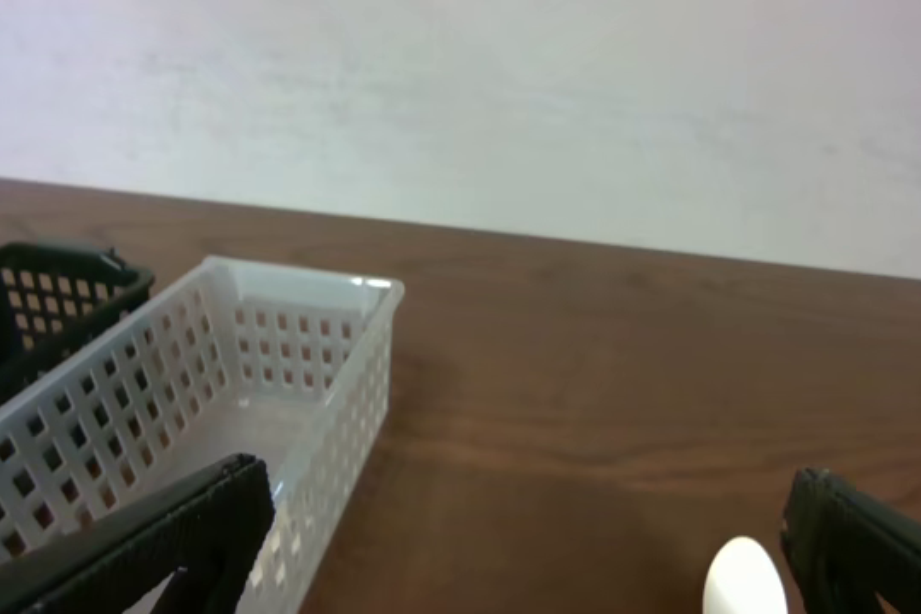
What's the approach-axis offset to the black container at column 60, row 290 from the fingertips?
22.0 cm

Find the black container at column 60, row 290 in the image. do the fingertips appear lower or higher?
lower

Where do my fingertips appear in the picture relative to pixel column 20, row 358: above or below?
below

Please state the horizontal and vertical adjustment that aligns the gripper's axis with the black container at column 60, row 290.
left: 27.2 cm; down: 5.4 cm

